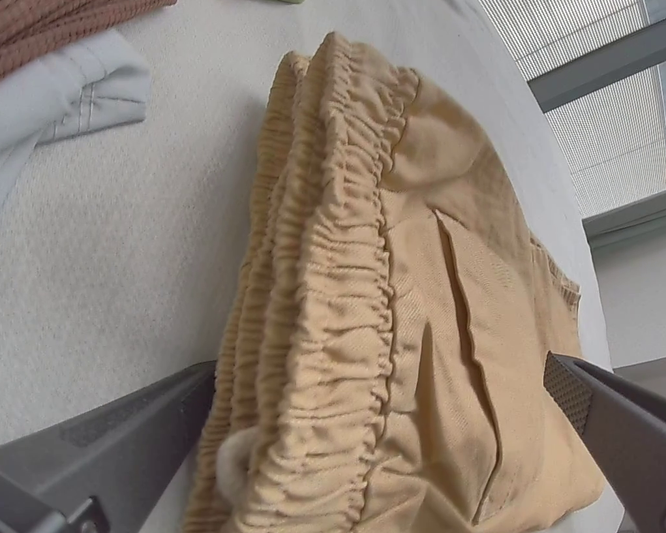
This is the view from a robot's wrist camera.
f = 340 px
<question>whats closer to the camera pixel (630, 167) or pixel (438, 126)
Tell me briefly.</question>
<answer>Of pixel (630, 167) and pixel (438, 126), the shallower in depth is pixel (438, 126).</answer>
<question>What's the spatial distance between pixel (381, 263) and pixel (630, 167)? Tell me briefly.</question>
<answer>Straight-line distance, pixel (381, 263) to pixel (630, 167): 2089mm.</answer>
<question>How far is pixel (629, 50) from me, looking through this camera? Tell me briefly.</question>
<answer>Measured from the camera, pixel (629, 50) is 813mm away.</answer>
